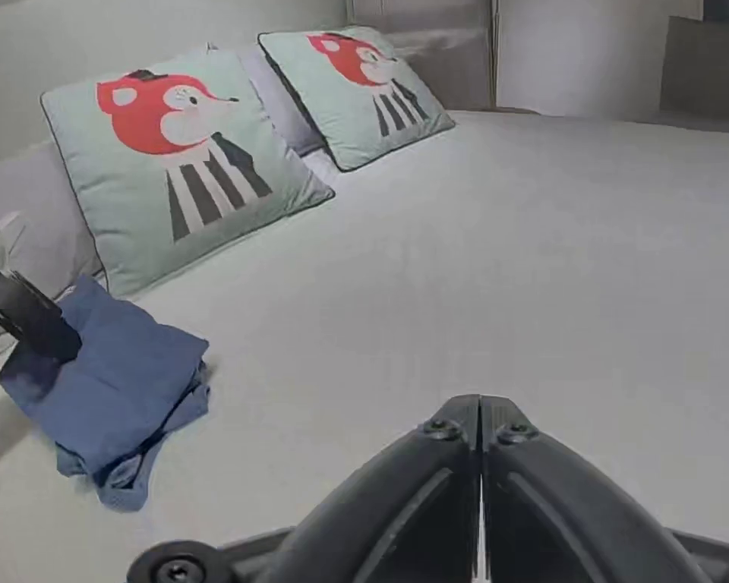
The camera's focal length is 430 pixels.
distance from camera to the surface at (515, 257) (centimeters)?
Estimated at 50.4 cm.
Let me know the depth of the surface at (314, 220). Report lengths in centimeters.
70.5 cm, roughly.
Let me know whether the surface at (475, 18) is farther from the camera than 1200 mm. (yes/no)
Yes.
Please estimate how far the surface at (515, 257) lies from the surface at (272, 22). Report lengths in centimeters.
Just about 111.4 cm.
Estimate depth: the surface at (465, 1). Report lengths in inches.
That's 80.2 in.
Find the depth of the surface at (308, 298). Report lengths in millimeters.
Somewhere near 514 mm.
